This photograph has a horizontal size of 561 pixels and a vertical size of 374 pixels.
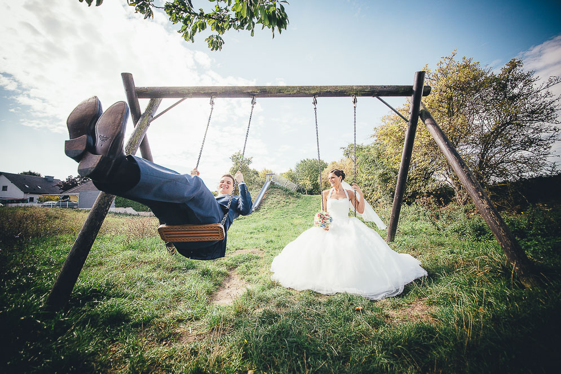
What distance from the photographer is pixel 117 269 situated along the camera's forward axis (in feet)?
11.4

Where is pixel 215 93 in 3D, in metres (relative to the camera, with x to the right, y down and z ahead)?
(-1.09, -1.56, 3.30)

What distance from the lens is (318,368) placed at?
1.60m

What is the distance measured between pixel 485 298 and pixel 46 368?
13.2ft

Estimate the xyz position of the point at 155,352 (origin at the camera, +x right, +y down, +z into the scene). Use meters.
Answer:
(-1.13, 1.49, 1.78)

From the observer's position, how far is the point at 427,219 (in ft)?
22.5

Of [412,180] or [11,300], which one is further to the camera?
[412,180]

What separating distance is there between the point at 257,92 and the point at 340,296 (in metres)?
3.34

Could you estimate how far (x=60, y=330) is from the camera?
189 cm

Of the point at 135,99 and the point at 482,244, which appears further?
the point at 482,244

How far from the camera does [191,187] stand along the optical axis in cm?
216

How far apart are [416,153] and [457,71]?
11.6 ft

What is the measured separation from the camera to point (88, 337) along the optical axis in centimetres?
185

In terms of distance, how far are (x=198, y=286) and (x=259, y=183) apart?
54.9 ft

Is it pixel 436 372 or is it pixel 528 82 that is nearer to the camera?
pixel 436 372

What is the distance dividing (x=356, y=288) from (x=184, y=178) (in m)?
2.72

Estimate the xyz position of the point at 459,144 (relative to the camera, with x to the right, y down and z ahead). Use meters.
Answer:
(6.85, -1.64, 7.55)

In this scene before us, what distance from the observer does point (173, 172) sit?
2105 mm

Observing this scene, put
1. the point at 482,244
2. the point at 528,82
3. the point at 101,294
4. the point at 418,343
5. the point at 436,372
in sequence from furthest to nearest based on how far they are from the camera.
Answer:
the point at 528,82
the point at 482,244
the point at 101,294
the point at 418,343
the point at 436,372

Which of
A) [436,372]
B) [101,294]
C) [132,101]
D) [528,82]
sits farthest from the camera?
[528,82]

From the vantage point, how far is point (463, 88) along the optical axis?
7.71 metres

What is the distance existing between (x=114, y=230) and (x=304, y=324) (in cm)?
700

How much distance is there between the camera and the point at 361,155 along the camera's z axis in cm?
1238
